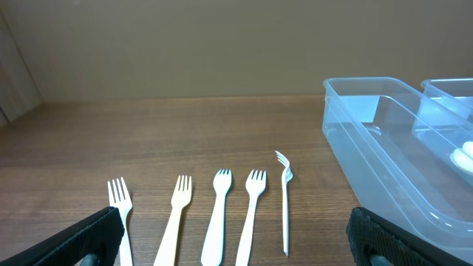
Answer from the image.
**Question:** Should someone push the white fork at (122, 202) rightward, as the camera sees it, to bring it within the gripper's reach?
**Answer:** yes

**Question:** Of the thin white utensil at (212, 250) or the white fork at (122, 202), which one would someone be wrong to call the one on the right in this photo?
**Answer:** the white fork

**Question:** Taking the top-left corner as the origin, which would have the maximum y pixel coordinate, the thin white utensil at (212, 250) or the white fork at (122, 202)?
**Answer:** the thin white utensil

